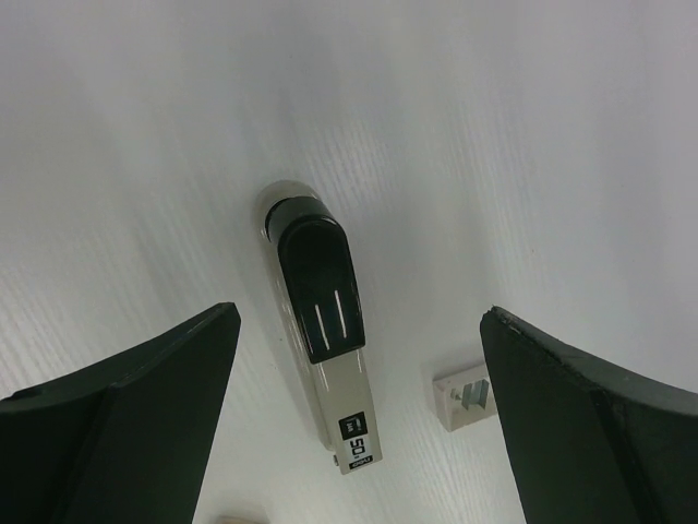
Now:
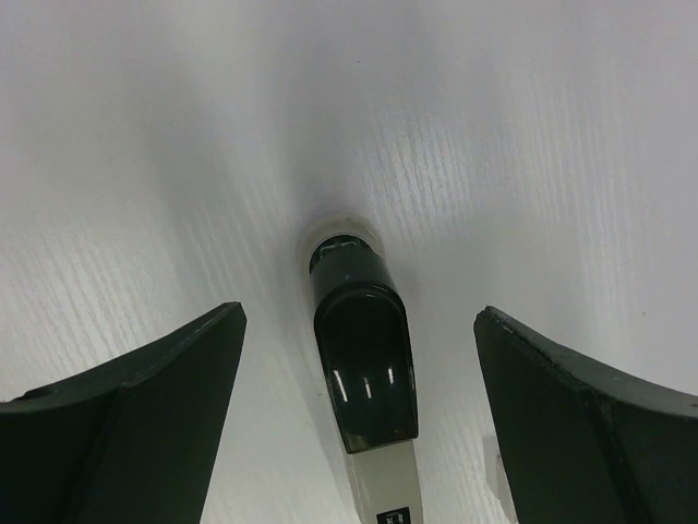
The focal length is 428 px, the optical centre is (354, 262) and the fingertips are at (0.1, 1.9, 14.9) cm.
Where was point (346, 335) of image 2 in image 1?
[304, 258]
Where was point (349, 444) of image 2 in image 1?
[311, 351]
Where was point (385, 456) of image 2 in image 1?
[341, 365]
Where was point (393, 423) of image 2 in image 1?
[345, 332]
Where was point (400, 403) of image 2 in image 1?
[350, 315]
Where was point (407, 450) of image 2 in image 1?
[358, 358]
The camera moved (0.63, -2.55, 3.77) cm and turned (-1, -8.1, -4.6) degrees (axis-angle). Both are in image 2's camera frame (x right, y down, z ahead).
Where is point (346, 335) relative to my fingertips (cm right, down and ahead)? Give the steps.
In image 1: (304, 258)
Lens distortion: small
Corrected for the turn = (304, 258) rotated by (1, 8.1, 4.6) degrees = (365, 249)
Shift in y = 249 − 335 = -86 px
Pixels from centre = 249 − 262 = -13 px
Depth = (focal length × move down − pixels from centre × move ahead) / shift = (428 × (-2.55) − (-13) × 3.77) / (-86) = (-1091.4 − (-49.01)) / (-86) = -1042.39 / (-86) = 12.1 cm
Right of the camera = (x − centre x) × depth / focal length = (346 − 354) × 12.1 / 428 = -0.2 cm
Down from the camera = (y − centre y) × depth / focal length = (335 − 262) × 12.1 / 428 = 2.1 cm
Offset = (right, down, depth) − fingertips = (-0.2, 2.1, 12.1) − (0.1, 1.9, 14.9) = (-0.3, 0.2, -2.8) cm
Is that point where the fingertips would close? no
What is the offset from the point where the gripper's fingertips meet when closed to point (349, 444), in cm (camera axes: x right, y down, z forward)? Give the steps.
In image 1: (311, 351)
Lens distortion: small
Corrected for the turn = (311, 351) rotated by (1, 8.1, 4.6) degrees = (365, 342)
Shift in y = 342 − 444 = -102 px
Pixels from centre = 342 − 262 = 80 px
Depth = (focal length × move down − pixels from centre × move ahead) / shift = (428 × (-2.55) − 80 × 3.77) / (-102) = (-1091.4 − 301.6) / (-102) = -1393 / (-102) = 13.7 cm
Right of the camera = (x − centre x) × depth / focal length = (349 − 354) × 13.7 / 428 = -0.2 cm
Down from the camera = (y − centre y) × depth / focal length = (444 − 262) × 13.7 / 428 = 5.8 cm
Offset = (right, down, depth) − fingertips = (-0.2, 5.8, 13.7) − (0.1, 1.9, 14.9) = (-0.3, 3.9, -1.2) cm
Is that point where the fingertips would close? maybe
